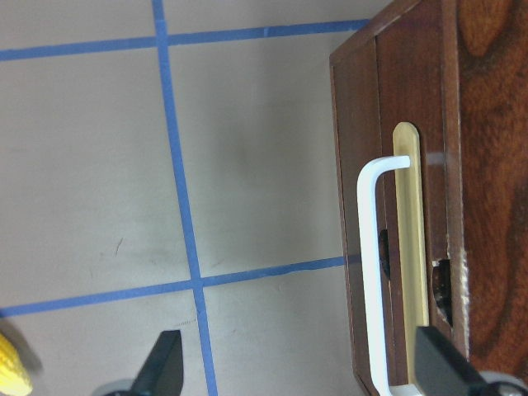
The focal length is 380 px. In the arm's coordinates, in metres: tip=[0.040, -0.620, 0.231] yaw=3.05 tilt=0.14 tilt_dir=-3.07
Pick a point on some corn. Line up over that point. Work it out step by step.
Corn: at (15, 383)
Going straight down, the gripper lands at: (247, 234)
Error right in the image ≈ -0.231 m
Error up in the image ≈ -0.133 m
Image right, in the arm's axes = (cos(yaw), sin(yaw)) = (cos(3.05), sin(3.05)) = (-0.996, 0.091)
Image up, in the arm's axes = (-sin(yaw), cos(yaw)) = (-0.091, -0.996)
Move = error right * image right + error up * image up = -0.231 * (-0.996, 0.091) + (-0.133) * (-0.091, -0.996) = (0.242, 0.111) m
New position = tip + move = (0.040, -0.620) + (0.242, 0.111) = (0.282, -0.509) m
Distance to move = sqrt(0.242^2 + 0.111^2) = 0.266 m
Lined up already (within 0.02 m)? 0.266 >= 0.02, so no
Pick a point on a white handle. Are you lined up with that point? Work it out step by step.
White handle: at (369, 175)
Going straight down, the gripper lands at: (247, 234)
Error right in the image ≈ 0.062 m
Error up in the image ≈ 0.064 m
Image right, in the arm's axes = (cos(yaw), sin(yaw)) = (cos(3.05), sin(3.05)) = (-0.996, 0.091)
Image up, in the arm's axes = (-sin(yaw), cos(yaw)) = (-0.091, -0.996)
Move = error right * image right + error up * image up = 0.062 * (-0.996, 0.091) + 0.064 * (-0.091, -0.996) = (-0.068, -0.058) m
New position = tip + move = (0.040, -0.620) + (-0.068, -0.058) = (-0.028, -0.678) m
Distance to move = sqrt((-0.068)^2 + (-0.058)^2) = 0.089 m
Lined up (within 0.02 m)? 0.089 >= 0.02, so no
